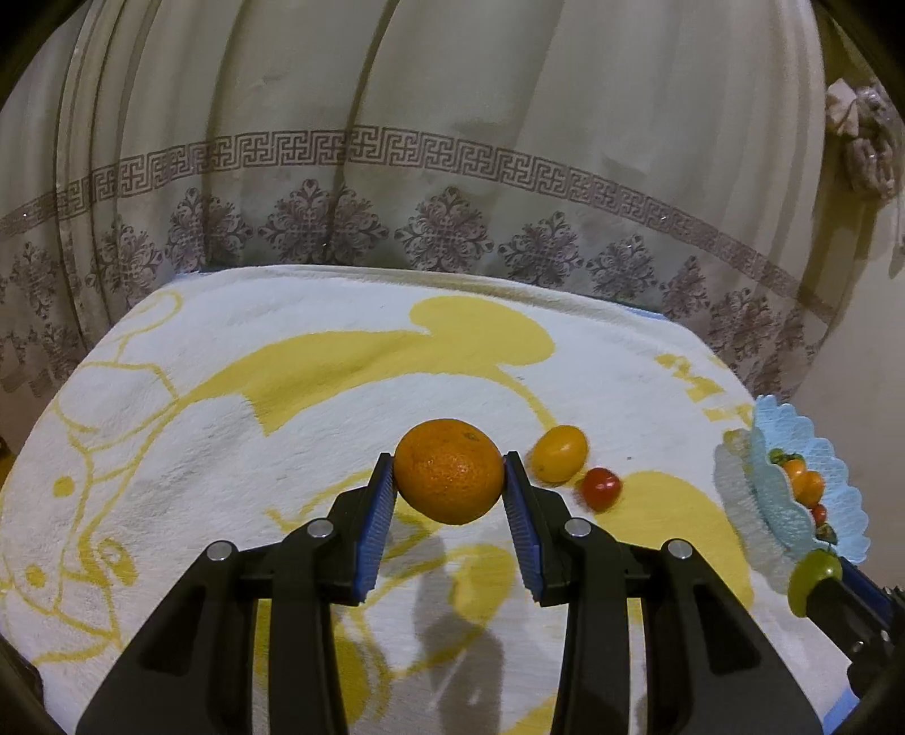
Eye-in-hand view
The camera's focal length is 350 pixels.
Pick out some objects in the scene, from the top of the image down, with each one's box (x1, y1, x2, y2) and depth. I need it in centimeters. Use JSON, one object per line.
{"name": "yellow cherry tomato", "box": [531, 425, 588, 484], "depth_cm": 20.9}
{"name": "red cherry tomato", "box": [580, 468, 622, 512], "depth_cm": 19.9}

